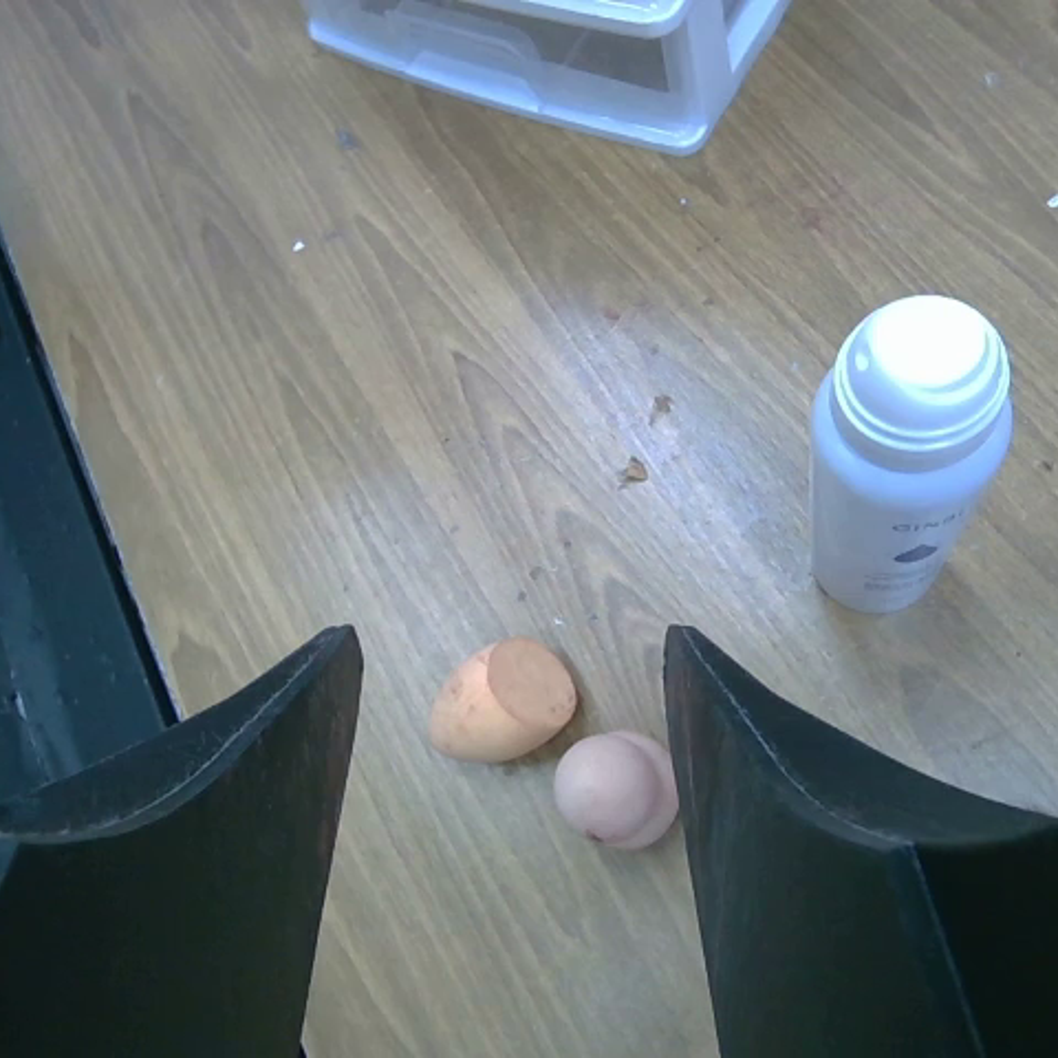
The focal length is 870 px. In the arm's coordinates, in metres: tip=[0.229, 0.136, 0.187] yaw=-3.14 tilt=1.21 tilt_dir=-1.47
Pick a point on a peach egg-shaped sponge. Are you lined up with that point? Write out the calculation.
Peach egg-shaped sponge: at (510, 695)
Going straight down, the gripper lands at: (649, 732)
Gap right in the picture: about -0.045 m
Gap up in the picture: about 0.014 m
Picture right, in the arm's axes = (cos(yaw), sin(yaw)) = (cos(-3.14), sin(-3.14)) = (-1.000, -0.002)
Picture up, in the arm's axes = (-sin(yaw), cos(yaw)) = (0.002, -1.000)
Move = gap right * picture right + gap up * picture up = -0.045 * (-1.000, -0.002) + 0.014 * (0.002, -1.000) = (0.045, -0.014) m
Goal = tip + move = (0.229, 0.136) + (0.045, -0.014) = (0.274, 0.122) m
Distance to move = sqrt(0.045^2 + (-0.014)^2) = 0.047 m
Lined up (within 0.02 m)? 0.047 >= 0.02, so no
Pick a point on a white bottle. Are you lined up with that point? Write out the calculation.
White bottle: at (913, 408)
Going straight down, the gripper lands at: (649, 732)
Gap right in the picture: about 0.075 m
Gap up in the picture: about 0.047 m
Picture right, in the arm's axes = (cos(yaw), sin(yaw)) = (cos(-3.14), sin(-3.14)) = (-1.000, -0.002)
Picture up, in the arm's axes = (-sin(yaw), cos(yaw)) = (0.002, -1.000)
Move = gap right * picture right + gap up * picture up = 0.075 * (-1.000, -0.002) + 0.047 * (0.002, -1.000) = (-0.075, -0.047) m
Goal = tip + move = (0.229, 0.136) + (-0.075, -0.047) = (0.154, 0.089) m
Distance to move = sqrt((-0.075)^2 + (-0.047)^2) = 0.089 m
Lined up (within 0.02 m)? 0.089 >= 0.02, so no
